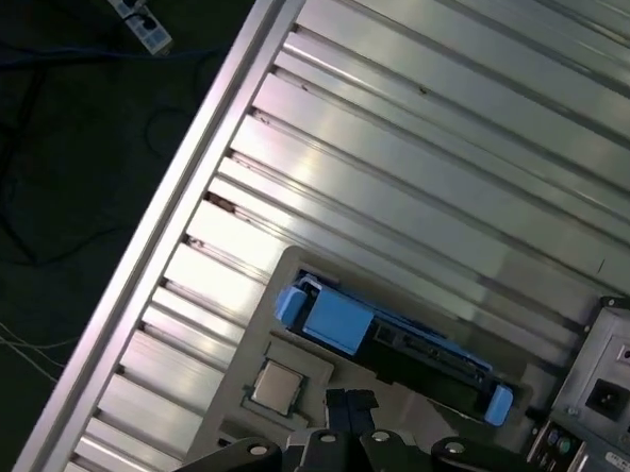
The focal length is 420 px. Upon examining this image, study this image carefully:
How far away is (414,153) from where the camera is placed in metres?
0.355

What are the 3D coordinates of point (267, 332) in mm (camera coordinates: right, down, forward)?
(-38, 77, 336)

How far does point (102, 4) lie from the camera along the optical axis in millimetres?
1201

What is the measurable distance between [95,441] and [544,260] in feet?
1.313

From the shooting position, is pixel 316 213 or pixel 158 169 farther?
pixel 158 169

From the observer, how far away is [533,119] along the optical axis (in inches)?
13.99

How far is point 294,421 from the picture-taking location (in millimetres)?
324

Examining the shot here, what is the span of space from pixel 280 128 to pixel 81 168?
1.041m

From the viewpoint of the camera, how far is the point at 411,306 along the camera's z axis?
341mm

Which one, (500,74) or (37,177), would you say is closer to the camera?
(500,74)

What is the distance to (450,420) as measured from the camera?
0.332 m

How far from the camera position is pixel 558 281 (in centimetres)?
34.7

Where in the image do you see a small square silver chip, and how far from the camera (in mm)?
(278, 387), 324 mm

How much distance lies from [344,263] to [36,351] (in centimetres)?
117.7

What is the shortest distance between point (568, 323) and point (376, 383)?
6.68 inches

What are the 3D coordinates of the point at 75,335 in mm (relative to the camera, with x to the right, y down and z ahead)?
(-666, 276, 1165)

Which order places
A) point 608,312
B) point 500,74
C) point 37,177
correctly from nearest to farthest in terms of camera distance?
1. point 608,312
2. point 500,74
3. point 37,177

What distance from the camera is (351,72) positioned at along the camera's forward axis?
360mm
